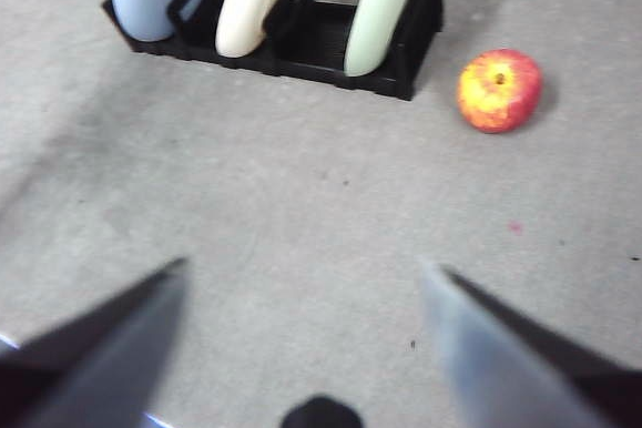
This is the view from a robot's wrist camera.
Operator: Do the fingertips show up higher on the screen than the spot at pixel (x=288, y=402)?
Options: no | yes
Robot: yes
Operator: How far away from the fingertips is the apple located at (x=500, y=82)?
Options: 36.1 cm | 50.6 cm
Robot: 36.1 cm
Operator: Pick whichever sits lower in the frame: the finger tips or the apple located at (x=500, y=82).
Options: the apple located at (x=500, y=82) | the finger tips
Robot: the finger tips
